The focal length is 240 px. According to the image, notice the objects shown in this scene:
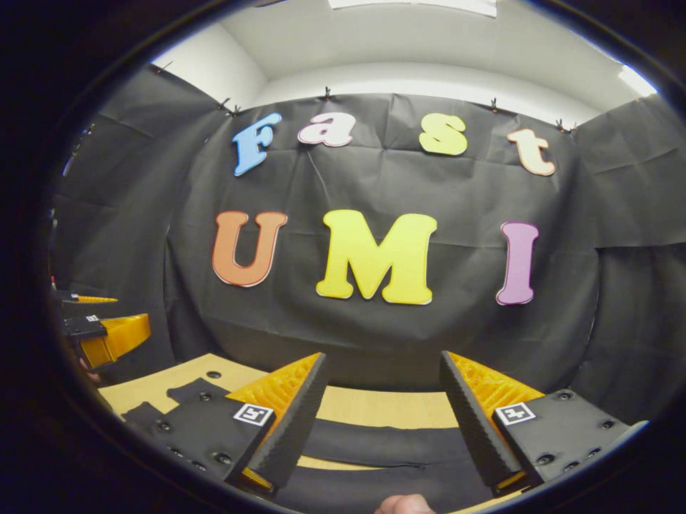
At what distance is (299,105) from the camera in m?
0.811

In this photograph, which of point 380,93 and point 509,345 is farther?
point 380,93

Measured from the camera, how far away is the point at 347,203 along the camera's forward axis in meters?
0.726

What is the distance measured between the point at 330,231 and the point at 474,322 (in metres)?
0.555

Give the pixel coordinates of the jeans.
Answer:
[374,442]

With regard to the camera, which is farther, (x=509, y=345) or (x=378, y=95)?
(x=378, y=95)

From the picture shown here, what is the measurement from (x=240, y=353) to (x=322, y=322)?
35.2cm

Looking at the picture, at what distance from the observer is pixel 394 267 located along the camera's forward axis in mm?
656

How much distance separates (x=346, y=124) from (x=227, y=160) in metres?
0.514

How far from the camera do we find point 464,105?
2.412 feet

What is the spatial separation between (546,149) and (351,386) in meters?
1.400

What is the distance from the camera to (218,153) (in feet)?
2.507

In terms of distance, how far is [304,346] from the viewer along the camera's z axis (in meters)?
0.665

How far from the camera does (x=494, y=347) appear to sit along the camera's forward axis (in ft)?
1.913

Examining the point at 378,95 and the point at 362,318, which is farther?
the point at 378,95

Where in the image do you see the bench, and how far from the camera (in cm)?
(382, 407), 53.4 cm

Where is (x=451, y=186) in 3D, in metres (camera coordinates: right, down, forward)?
(0.360, -0.278, 0.679)

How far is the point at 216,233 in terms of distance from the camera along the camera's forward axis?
74.2 centimetres

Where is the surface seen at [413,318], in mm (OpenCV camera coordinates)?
(198, 203, 613)
